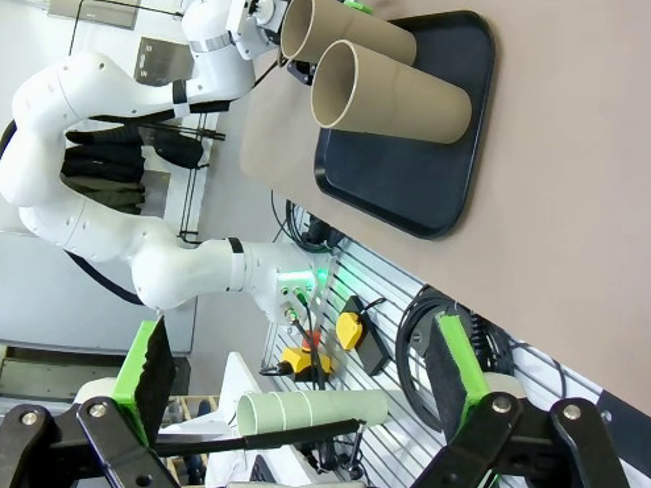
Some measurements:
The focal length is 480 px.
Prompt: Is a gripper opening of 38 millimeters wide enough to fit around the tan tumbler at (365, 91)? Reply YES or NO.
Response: NO

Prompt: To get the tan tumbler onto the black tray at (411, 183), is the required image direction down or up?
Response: down

